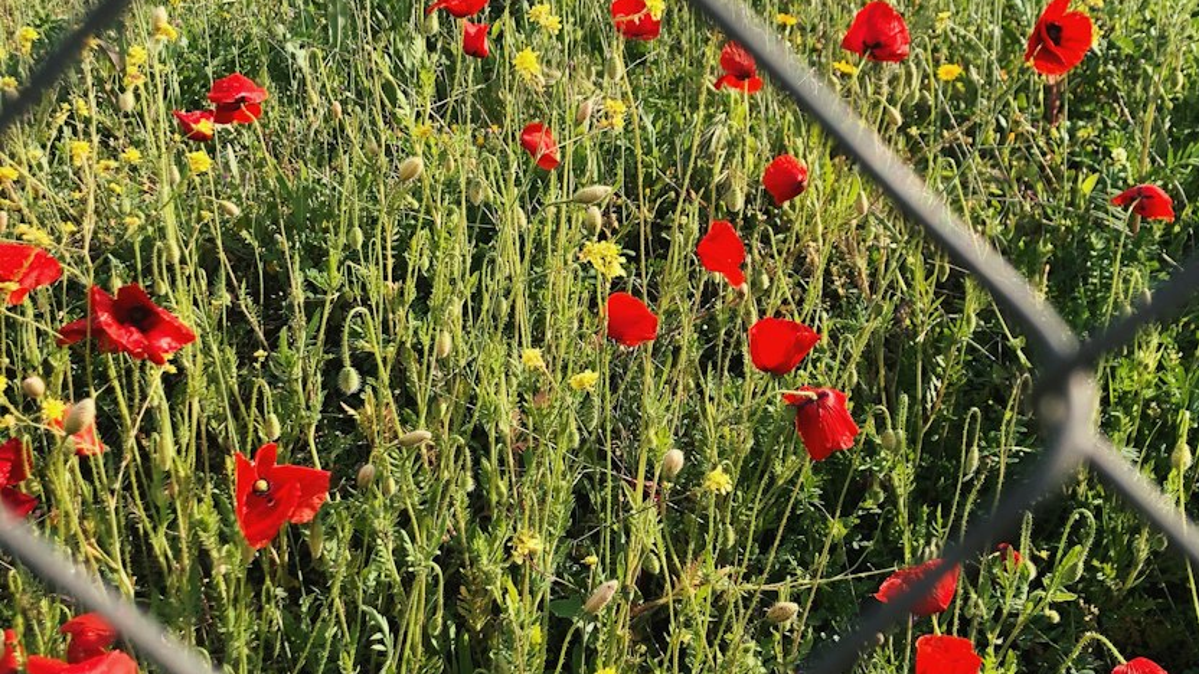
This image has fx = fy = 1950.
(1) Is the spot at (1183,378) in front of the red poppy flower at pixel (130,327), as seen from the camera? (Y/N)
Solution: N.
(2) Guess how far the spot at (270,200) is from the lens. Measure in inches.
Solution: 58.0 in.
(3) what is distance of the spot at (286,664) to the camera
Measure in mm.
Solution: 1199 mm.
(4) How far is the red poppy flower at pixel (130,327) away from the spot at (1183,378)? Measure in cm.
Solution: 67.4 cm.
